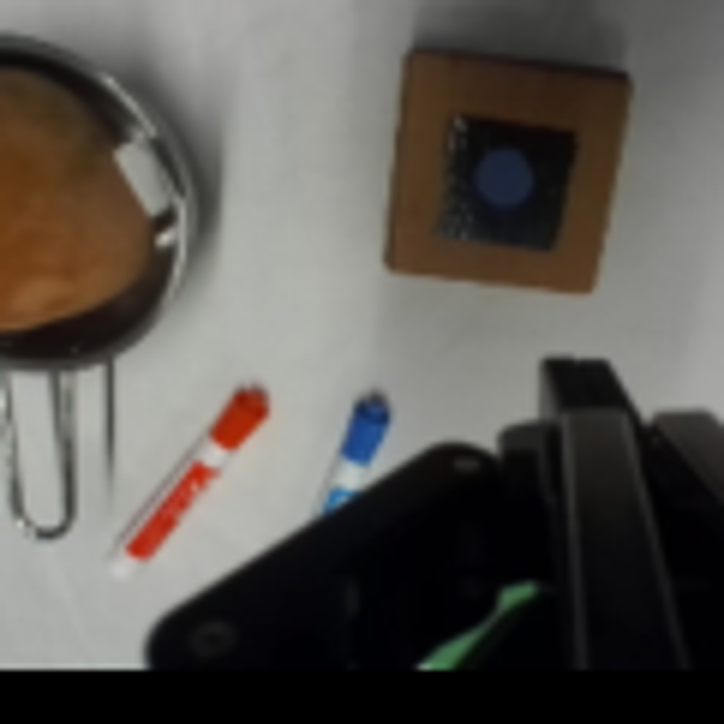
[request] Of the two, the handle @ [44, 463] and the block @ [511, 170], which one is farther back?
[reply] The handle
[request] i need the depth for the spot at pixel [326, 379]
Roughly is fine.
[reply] 359 millimetres
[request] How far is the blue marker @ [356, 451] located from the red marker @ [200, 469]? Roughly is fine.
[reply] 79 millimetres
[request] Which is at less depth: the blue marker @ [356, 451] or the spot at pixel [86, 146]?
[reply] The spot at pixel [86, 146]
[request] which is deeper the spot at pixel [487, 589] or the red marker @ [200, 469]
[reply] The red marker @ [200, 469]
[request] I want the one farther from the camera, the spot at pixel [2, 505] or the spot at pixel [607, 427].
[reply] The spot at pixel [2, 505]
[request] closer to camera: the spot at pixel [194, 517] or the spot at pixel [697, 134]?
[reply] The spot at pixel [697, 134]
